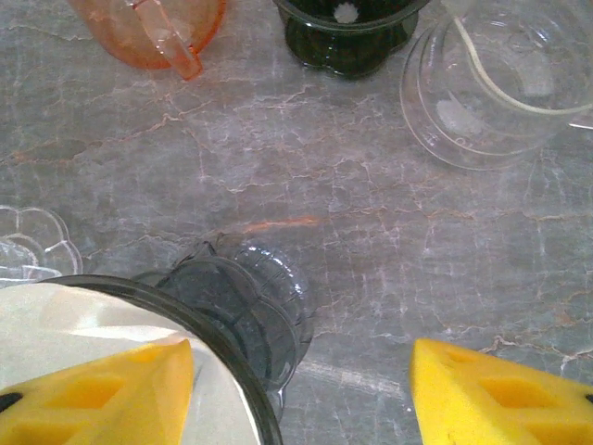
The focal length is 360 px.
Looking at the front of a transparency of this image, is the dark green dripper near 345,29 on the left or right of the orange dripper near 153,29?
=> right
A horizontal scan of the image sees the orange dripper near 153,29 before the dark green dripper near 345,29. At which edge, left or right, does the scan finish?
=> right
